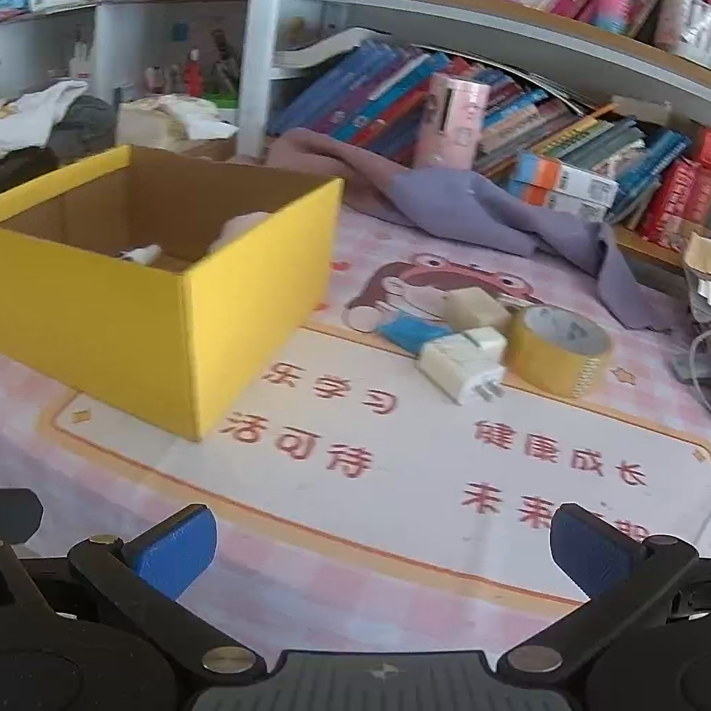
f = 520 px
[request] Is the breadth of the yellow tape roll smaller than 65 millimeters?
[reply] no
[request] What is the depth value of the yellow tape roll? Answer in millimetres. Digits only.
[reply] 405
